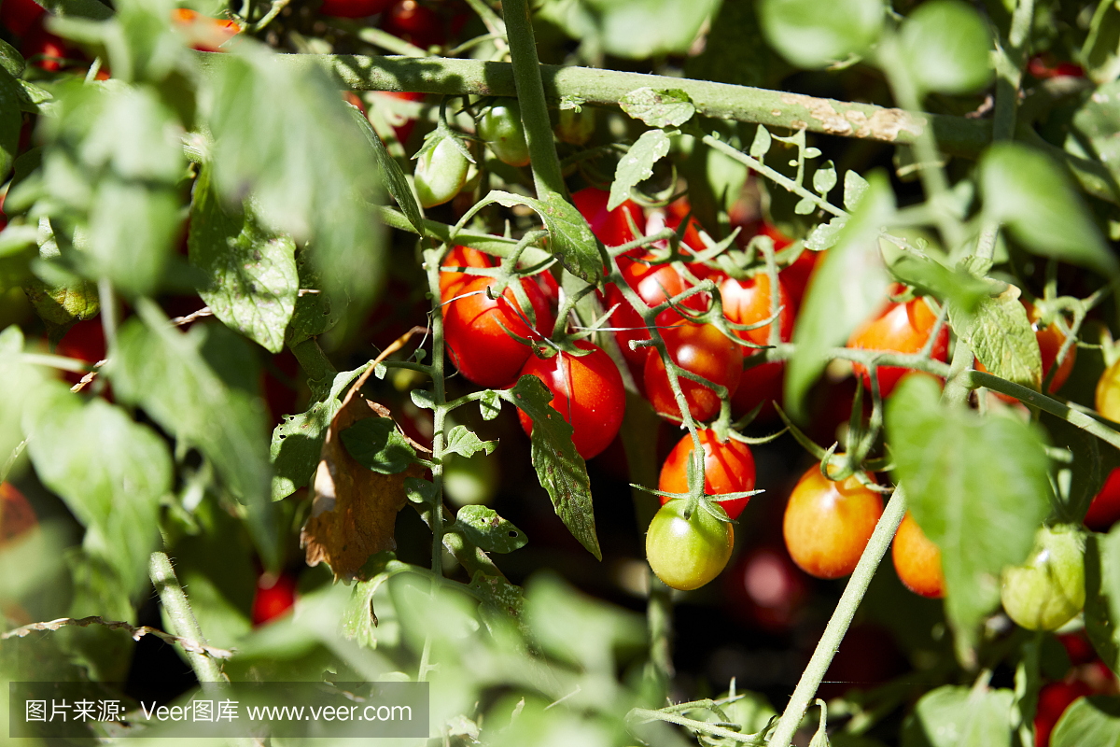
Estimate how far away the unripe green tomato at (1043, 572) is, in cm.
88.8
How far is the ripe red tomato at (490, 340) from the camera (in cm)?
88.5
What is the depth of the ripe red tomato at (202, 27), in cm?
91.1
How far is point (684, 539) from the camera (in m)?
0.859
